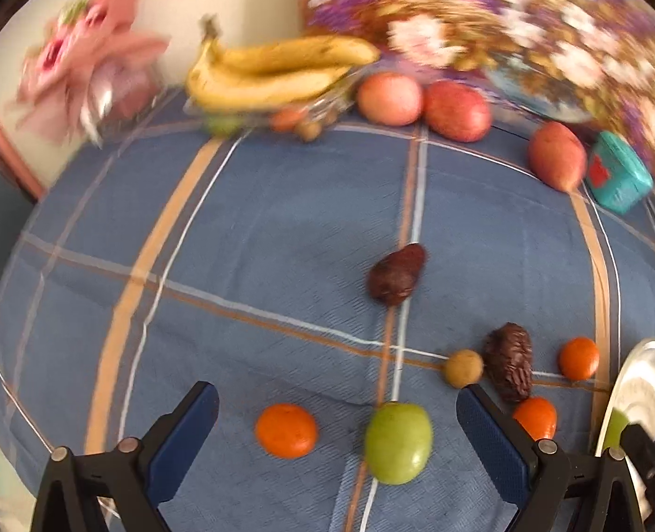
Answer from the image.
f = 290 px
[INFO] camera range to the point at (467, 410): 8.8 centimetres
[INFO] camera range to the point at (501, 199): 23.5 centimetres
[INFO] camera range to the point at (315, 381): 17.5 centimetres
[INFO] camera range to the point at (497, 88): 26.0 centimetres
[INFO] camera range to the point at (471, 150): 27.1 centimetres
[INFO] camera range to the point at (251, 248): 22.5 centimetres
